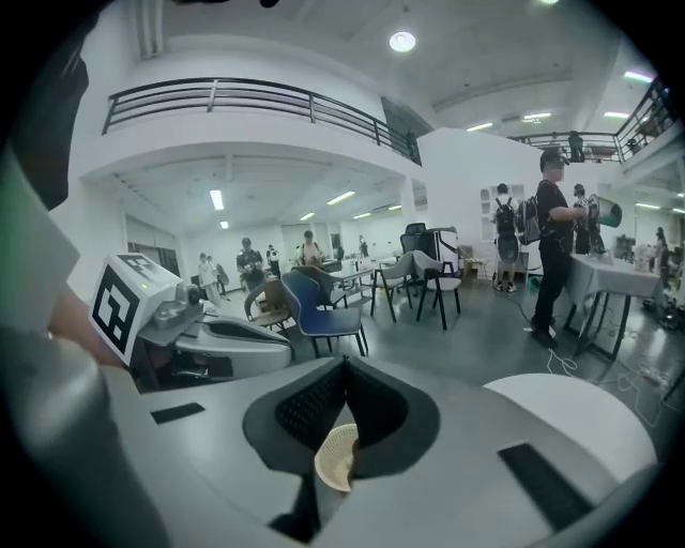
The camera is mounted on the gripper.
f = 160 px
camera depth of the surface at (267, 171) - 2.78 metres
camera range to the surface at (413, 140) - 3.88 metres
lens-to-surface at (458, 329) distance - 1.56 metres
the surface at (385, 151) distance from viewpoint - 2.93 metres
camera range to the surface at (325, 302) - 1.59 metres
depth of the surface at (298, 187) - 3.91 metres
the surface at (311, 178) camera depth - 3.51 metres
